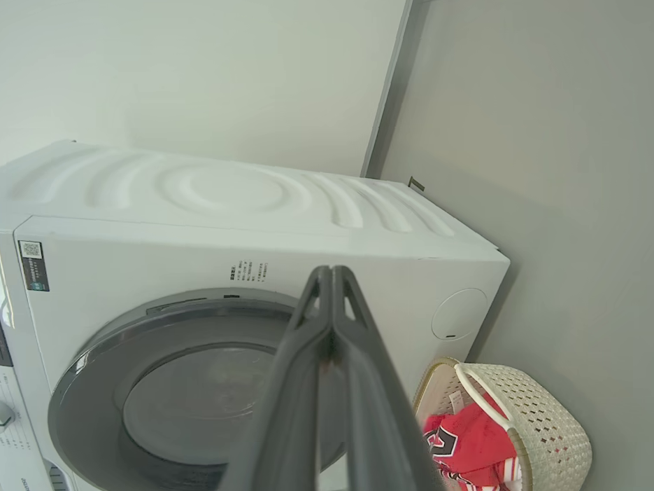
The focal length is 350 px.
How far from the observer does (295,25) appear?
0.584m

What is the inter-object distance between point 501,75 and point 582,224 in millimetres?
234

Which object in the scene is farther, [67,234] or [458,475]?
[458,475]

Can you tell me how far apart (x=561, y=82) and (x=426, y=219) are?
225 millimetres

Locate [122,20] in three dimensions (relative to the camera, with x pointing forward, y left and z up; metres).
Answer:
(0.526, 0.329, 0.360)

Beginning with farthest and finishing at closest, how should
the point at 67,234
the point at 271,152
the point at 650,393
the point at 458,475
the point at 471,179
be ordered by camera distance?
the point at 271,152, the point at 471,179, the point at 458,475, the point at 650,393, the point at 67,234

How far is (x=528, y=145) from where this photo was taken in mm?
428

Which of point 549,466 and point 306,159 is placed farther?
point 306,159

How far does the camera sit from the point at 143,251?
28.7cm

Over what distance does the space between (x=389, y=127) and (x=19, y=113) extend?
0.667 metres

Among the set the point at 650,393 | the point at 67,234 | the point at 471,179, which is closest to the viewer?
the point at 67,234

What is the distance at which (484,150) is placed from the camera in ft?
1.602

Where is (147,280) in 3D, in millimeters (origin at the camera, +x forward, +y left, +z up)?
(300, 160, -31)

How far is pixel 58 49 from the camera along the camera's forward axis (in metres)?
0.522

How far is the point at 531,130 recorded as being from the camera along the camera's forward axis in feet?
1.401

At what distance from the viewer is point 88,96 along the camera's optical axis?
0.556 metres

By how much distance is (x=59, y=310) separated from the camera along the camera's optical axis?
0.293 meters

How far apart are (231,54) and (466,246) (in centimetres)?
49.4

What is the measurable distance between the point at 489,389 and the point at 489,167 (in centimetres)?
29.0

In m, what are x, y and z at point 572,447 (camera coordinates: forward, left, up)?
(0.336, -0.243, -0.200)

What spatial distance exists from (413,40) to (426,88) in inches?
3.81

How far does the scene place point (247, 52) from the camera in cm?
58.4
